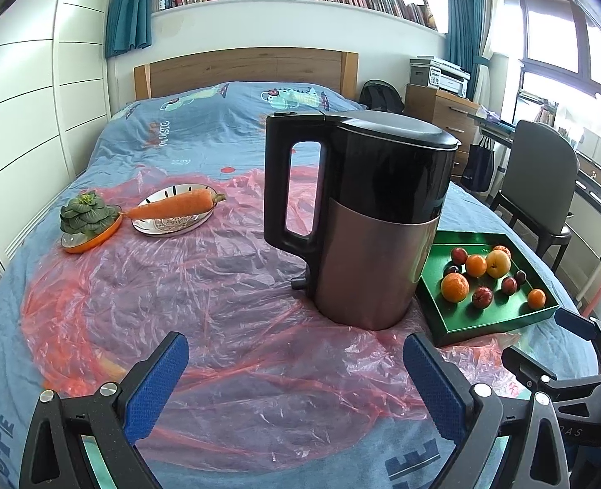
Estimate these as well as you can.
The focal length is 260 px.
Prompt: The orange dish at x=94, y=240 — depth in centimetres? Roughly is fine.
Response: about 40 cm

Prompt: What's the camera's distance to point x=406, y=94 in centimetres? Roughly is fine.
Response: about 167 cm

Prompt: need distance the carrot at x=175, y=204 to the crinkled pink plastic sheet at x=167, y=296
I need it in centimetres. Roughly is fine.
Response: about 21 cm

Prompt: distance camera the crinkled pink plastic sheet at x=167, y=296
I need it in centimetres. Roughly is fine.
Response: about 32 cm

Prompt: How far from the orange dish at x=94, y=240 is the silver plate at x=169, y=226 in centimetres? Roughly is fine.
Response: about 18 cm

